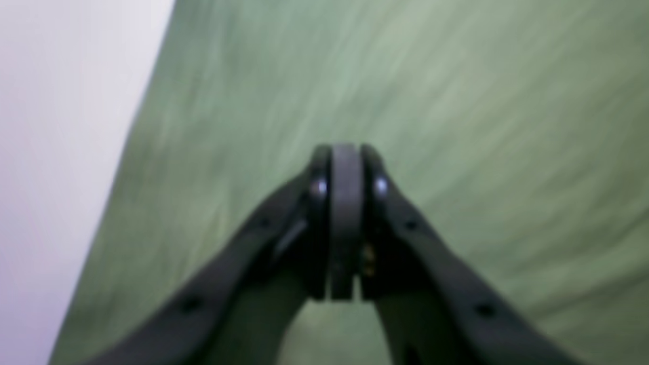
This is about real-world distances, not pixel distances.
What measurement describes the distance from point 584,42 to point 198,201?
0.240 m

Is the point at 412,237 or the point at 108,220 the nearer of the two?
the point at 412,237

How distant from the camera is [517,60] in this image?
0.687ft

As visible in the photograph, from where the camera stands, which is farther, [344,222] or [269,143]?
[269,143]

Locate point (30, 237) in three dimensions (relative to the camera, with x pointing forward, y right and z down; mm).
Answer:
(158, -124, 23)

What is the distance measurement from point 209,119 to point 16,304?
11.3 cm

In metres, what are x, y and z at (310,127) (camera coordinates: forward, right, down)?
(0.186, -0.007, -0.028)

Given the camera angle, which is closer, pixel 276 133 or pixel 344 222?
pixel 344 222

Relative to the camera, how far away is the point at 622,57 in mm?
225

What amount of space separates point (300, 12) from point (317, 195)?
0.391 ft

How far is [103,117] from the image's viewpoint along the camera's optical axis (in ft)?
0.532

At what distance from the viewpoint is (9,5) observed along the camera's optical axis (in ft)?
0.498

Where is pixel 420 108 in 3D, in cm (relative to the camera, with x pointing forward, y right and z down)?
(20.1, 5.3, -4.0)

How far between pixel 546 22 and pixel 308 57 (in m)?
0.143

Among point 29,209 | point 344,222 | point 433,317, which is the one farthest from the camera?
point 29,209

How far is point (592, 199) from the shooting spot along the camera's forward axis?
22.9cm

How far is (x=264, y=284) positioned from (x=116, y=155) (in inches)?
4.88

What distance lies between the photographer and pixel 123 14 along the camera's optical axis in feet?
0.530

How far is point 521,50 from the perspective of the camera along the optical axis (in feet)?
0.686

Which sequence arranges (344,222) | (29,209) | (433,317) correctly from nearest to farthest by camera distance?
(433,317) → (344,222) → (29,209)

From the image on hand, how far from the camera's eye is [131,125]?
16.6cm

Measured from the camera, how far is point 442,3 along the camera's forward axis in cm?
19.6

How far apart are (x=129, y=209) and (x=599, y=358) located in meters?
0.291
